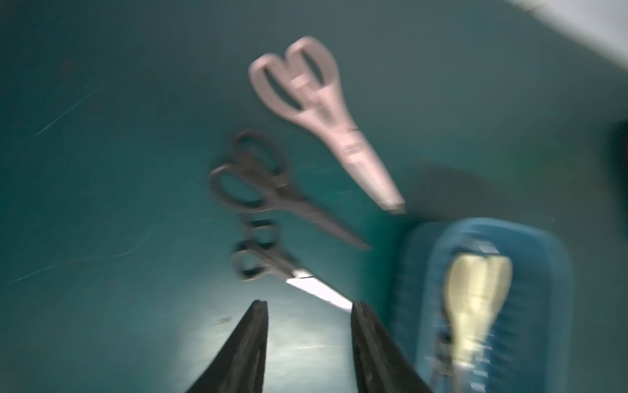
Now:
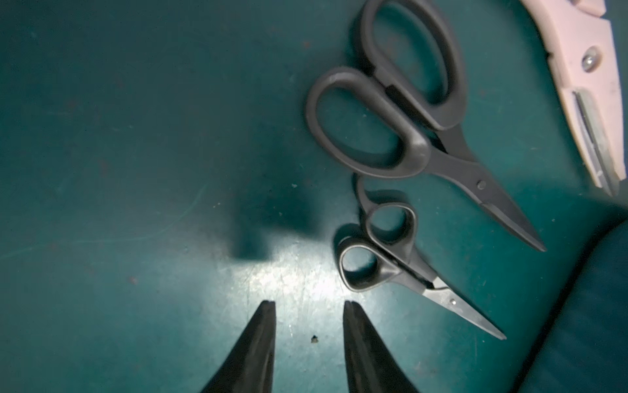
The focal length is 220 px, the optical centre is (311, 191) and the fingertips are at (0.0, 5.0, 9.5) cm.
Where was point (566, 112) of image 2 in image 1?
[348, 173]
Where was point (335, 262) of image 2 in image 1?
[232, 265]
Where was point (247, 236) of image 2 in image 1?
[182, 255]
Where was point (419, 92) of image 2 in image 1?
[268, 170]
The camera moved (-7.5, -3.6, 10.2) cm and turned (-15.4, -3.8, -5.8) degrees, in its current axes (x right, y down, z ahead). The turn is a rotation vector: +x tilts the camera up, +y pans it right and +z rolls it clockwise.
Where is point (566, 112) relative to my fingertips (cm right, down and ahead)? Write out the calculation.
Match in image 1: (348, 173)
Lens distortion: small
With the camera's turn undone = (348, 173) rotated by (15.4, 3.8, 5.8) degrees = (371, 115)
Shift in x = 371 - 566 = -195 px
Pixels from centre = 371 - 311 = 60 px
Depth = (focal length · move right - pixels from centre · move ahead) / shift = (220 · (-7.5) - 60 · 10.2) / (-195) = (-1650 - 612) / (-195) = -2262 / (-195) = 11.6 cm
Right of the camera ≈ 13.5 cm
Down from the camera ≈ -3.9 cm
Offset = (right, down, depth) - fingertips = (13.5, -3.9, 11.6) - (0.0, 5.0, 9.5) = (13.5, -8.9, 2.1) cm
If I closed now, would that point be between the fingertips? no
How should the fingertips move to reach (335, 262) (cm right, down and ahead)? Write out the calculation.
Match in image 1: (232, 265)
Lens distortion: small
With the camera's turn undone = (232, 265) rotated by (15.4, 3.8, 5.8) degrees = (248, 196)
Shift in x = 248 - 335 = -87 px
Pixels from centre = 248 - 311 = -63 px
Depth = (focal length · move right - pixels from centre · move ahead) / shift = (220 · (-7.5) - (-63) · 10.2) / (-87) = (-1650 - (-642.6)) / (-87) = -1007.4 / (-87) = 11.6 cm
Right of the camera ≈ 1.3 cm
Down from the camera ≈ 3.5 cm
Offset = (right, down, depth) - fingertips = (1.3, 3.5, 11.6) - (0.0, 5.0, 9.5) = (1.3, -1.5, 2.1) cm
If I closed now, would that point be between the fingertips? no
